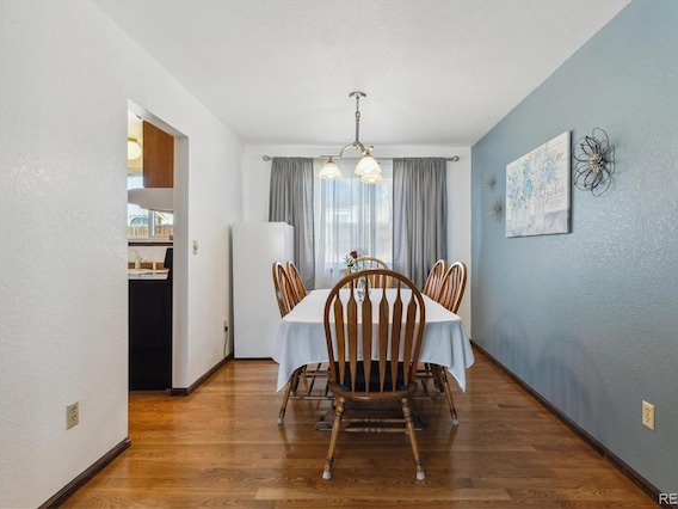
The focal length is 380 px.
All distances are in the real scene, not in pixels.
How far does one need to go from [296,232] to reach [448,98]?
2.19 metres

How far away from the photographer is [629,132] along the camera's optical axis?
177 centimetres

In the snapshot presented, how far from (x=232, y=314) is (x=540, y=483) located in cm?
310

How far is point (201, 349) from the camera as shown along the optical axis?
3190 millimetres

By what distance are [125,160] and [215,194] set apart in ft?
4.50

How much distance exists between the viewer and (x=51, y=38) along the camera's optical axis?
1.66m

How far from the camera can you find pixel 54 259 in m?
1.67

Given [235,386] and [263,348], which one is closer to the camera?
[235,386]

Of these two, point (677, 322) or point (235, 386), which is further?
point (235, 386)

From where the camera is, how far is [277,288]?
8.01 feet

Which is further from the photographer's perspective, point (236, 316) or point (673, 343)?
point (236, 316)

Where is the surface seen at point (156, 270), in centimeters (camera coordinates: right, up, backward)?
(-182, -16, -387)

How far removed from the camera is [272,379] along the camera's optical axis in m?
3.24

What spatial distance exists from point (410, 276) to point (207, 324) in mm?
2251

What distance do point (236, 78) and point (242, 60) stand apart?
29 centimetres

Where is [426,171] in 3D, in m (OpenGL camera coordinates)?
(1.03, 0.97, -4.39)

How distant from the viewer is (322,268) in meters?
4.43

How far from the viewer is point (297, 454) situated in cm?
201

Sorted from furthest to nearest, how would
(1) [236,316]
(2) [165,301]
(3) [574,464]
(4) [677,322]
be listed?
(1) [236,316], (2) [165,301], (3) [574,464], (4) [677,322]

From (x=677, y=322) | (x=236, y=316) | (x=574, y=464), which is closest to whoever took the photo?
(x=677, y=322)

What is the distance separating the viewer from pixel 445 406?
102 inches

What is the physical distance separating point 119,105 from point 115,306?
1094 millimetres

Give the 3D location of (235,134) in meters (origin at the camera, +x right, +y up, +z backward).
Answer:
(-1.10, 1.28, -4.09)
